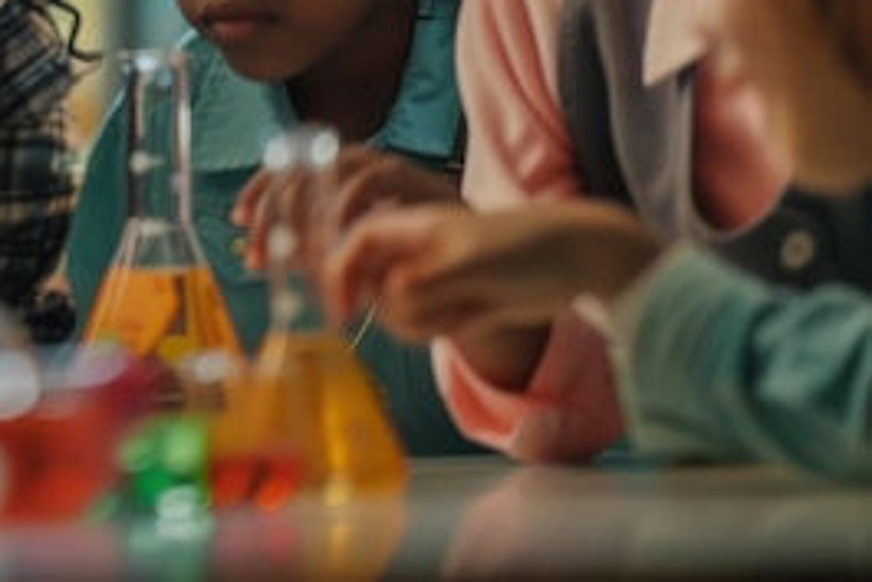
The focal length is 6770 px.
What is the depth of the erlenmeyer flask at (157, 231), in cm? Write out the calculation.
Edge pixels: (122, 56), (181, 362)
True span ≈ 11.3 cm
Span in the image = sqrt((181 - 122)^2 + (362 - 56)^2) = 312 px
Distance from the camera = focal length * true span / span in the image = 6770 * 11.3 / 312 = 245.2 cm
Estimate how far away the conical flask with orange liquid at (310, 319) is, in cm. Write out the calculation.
Edge pixels: (272, 138), (348, 500)
True span ≈ 13.0 cm
Span in the image = sqrt((348 - 272)^2 + (500 - 138)^2) = 370 px
Distance from the camera = focal length * true span / span in the image = 6770 * 13.0 / 370 = 237.9 cm
